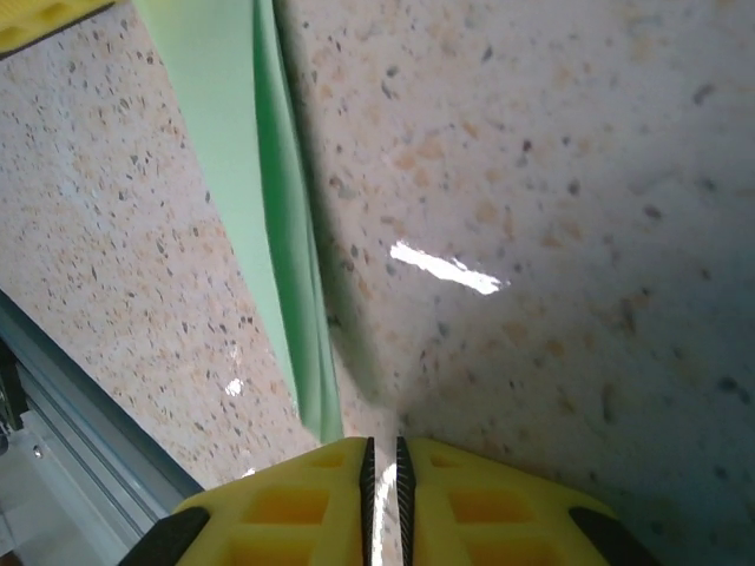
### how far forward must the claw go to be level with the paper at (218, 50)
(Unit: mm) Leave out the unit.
37

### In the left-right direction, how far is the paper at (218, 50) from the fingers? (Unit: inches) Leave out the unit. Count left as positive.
1.3

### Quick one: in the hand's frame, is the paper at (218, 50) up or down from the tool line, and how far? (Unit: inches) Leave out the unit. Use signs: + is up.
2.9

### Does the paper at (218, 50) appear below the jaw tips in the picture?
no

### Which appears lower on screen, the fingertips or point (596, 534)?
point (596, 534)

